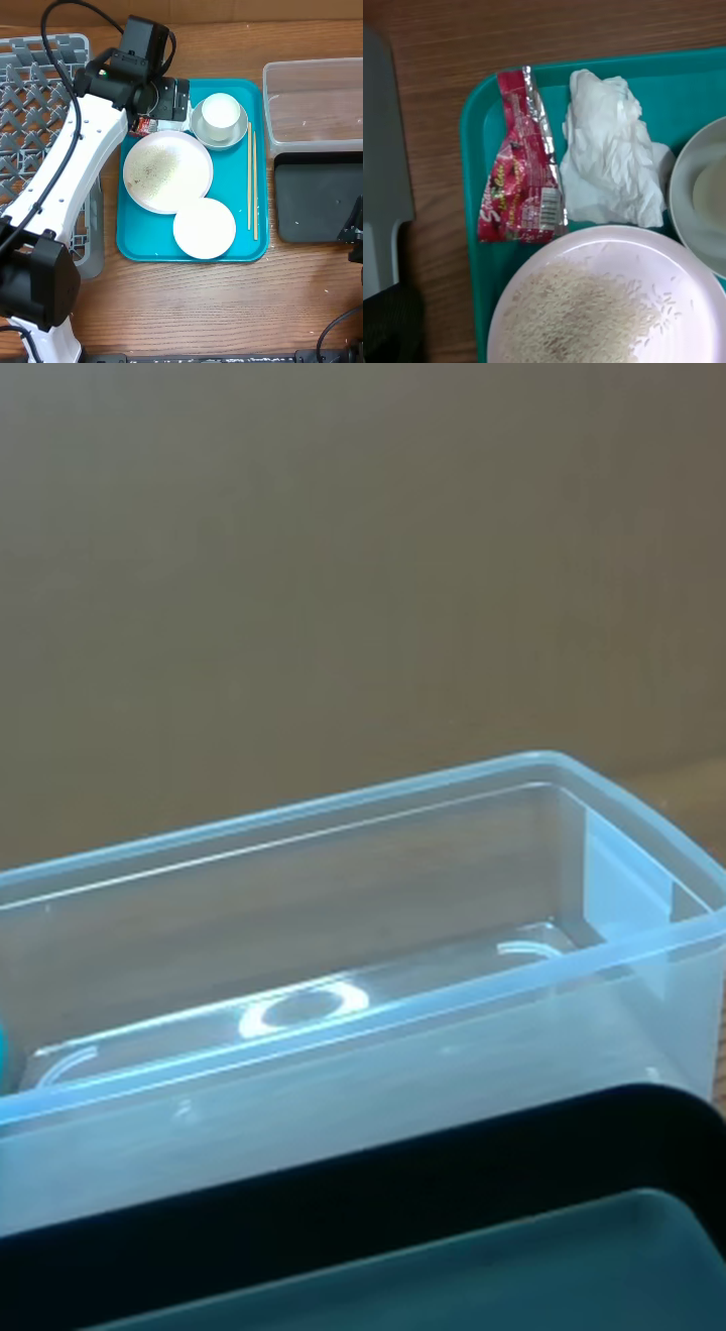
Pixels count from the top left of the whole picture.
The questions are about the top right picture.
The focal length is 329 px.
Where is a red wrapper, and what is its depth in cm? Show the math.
Pixel: (519, 160)
Opposite edges: (522, 242), (528, 66)
Span in the image = sqrt((528 - 522)**2 + (242 - 66)**2) = 176 px
Actual span ~ 13.1 cm
Depth = focal length * actual span / span in the image = 329 * 13.1 / 176 = 24.5 cm
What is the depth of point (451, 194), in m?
0.270
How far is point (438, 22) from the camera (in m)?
0.283
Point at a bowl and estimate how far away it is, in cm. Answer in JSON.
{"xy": [713, 242], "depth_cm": 25.2}
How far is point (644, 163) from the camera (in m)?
0.236
